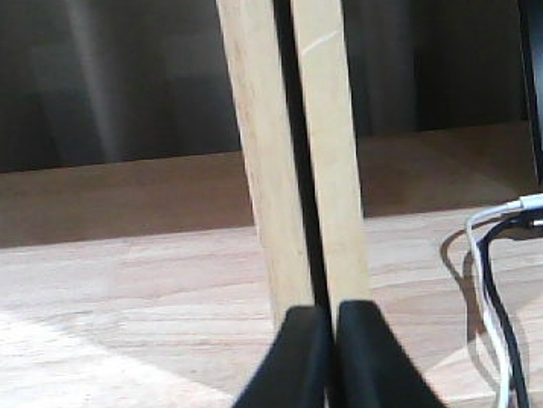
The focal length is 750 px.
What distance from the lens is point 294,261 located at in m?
0.246

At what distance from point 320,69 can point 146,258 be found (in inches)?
11.05

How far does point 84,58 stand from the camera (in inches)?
26.12

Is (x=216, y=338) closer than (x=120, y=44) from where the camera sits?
Yes

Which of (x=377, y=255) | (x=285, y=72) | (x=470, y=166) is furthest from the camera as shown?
(x=470, y=166)

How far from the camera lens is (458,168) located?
53.0cm

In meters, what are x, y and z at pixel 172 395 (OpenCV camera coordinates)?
(-0.045, 0.089, 0.361)

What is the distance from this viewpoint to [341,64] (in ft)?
0.720

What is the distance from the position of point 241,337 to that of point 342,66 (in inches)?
8.05

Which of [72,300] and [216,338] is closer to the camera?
[216,338]

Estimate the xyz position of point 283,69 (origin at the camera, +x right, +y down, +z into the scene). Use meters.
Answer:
(0.004, -0.040, 0.225)

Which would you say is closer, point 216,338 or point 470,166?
point 216,338

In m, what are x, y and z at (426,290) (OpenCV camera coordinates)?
(0.084, 0.047, 0.406)

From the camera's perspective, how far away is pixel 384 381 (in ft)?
0.299

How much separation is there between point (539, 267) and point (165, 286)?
0.694 feet

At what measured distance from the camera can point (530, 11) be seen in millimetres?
463

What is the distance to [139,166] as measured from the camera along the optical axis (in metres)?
0.624

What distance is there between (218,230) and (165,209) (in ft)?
0.194

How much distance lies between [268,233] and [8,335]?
23.7 centimetres

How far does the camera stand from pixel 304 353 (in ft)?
0.324

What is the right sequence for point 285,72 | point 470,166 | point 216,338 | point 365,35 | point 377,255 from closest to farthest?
point 285,72 → point 216,338 → point 377,255 → point 470,166 → point 365,35

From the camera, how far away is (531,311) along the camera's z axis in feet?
1.234

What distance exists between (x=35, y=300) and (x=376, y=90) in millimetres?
334
